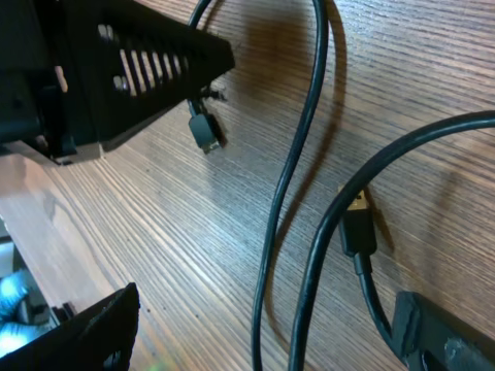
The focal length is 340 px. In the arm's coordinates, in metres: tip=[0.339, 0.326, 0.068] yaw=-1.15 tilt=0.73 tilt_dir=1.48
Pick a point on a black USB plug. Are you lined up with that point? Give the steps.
Black USB plug: at (355, 226)
Going straight down, the gripper lands at: (364, 253)
Offset right in the image ≈ -0.005 m
Offset up in the image ≈ 0.011 m
Image right, in the arm's axes = (cos(yaw), sin(yaw)) = (cos(-1.15), sin(-1.15)) = (0.408, -0.913)
Image up, in the arm's axes = (-sin(yaw), cos(yaw)) = (0.913, 0.408)
Move = offset right * image right + offset up * image up = -0.005 * (0.408, -0.913) + 0.011 * (0.913, 0.408) = (0.008, 0.009) m
Goal = tip + move = (0.339, 0.326) + (0.008, 0.009) = (0.347, 0.335) m
Distance to move = sqrt(0.008^2 + 0.009^2) = 0.012 m
Lined up (within 0.02 m)? 0.012 < 0.02, so yes
